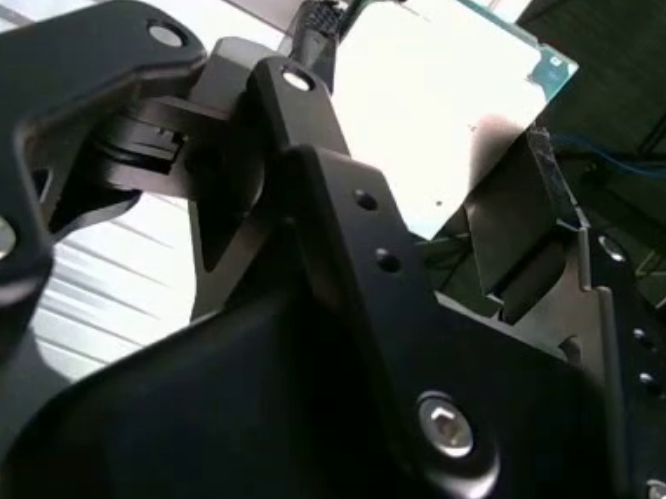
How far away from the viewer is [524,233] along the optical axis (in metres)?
0.138

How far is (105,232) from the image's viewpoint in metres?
0.530

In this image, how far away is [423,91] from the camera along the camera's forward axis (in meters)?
0.142

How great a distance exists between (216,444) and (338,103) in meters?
0.093

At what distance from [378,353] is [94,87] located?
0.051m

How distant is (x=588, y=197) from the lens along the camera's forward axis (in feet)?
4.686

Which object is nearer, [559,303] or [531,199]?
[559,303]

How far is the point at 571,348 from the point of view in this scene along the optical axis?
0.345 feet

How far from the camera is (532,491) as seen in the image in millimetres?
77

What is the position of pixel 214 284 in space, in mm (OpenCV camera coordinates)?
(-18, 5, 108)

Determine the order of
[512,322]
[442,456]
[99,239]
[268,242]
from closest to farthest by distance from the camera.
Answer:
[442,456] → [268,242] → [512,322] → [99,239]

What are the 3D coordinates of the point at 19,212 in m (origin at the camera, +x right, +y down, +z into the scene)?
(-0.031, -0.004, 0.069)

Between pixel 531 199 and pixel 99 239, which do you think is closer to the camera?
pixel 531 199

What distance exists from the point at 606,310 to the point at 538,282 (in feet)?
0.094

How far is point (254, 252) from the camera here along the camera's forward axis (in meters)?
0.101

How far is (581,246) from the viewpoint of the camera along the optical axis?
0.407 feet

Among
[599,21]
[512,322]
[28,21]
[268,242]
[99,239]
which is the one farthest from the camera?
[599,21]

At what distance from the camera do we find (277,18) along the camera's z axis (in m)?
0.410

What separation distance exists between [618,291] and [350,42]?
6.9cm

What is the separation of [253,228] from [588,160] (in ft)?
4.572

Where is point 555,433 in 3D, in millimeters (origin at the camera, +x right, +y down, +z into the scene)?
(28, 23, 87)

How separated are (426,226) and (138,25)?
84 mm
